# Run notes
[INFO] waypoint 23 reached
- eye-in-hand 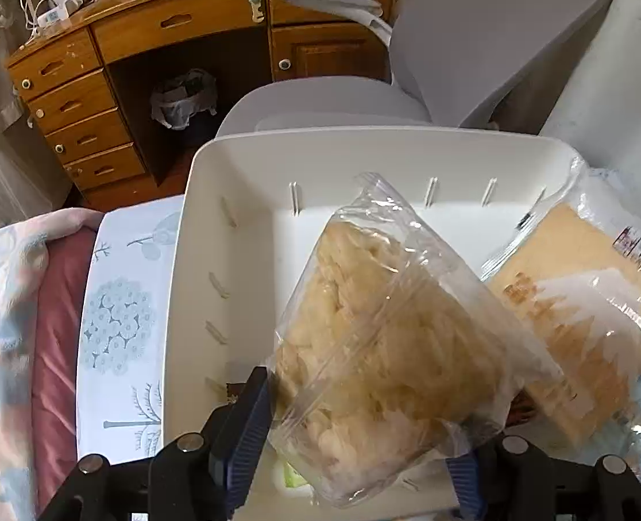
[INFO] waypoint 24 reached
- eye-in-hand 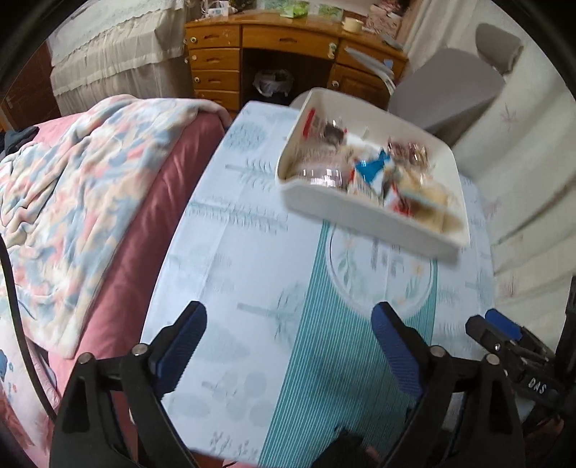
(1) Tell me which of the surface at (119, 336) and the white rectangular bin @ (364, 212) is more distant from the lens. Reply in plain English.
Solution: The surface at (119, 336) is further.
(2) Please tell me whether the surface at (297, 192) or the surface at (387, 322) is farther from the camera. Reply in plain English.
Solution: The surface at (297, 192) is more distant.
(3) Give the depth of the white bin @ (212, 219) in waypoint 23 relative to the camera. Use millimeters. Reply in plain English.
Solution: Looks like 257 mm.
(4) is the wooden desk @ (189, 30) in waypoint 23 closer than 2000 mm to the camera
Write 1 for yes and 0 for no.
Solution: 1
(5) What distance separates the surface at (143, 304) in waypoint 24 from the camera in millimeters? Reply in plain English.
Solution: Somewhere near 463 mm.
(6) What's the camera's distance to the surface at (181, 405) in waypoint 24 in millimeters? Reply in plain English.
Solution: I'd say 216 mm.
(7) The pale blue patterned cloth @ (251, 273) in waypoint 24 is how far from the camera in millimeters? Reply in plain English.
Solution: Maybe 299 mm.
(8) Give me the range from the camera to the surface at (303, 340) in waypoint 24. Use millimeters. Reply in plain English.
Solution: Depth: 273 mm.
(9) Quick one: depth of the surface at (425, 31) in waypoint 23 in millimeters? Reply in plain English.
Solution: Its depth is about 545 mm.
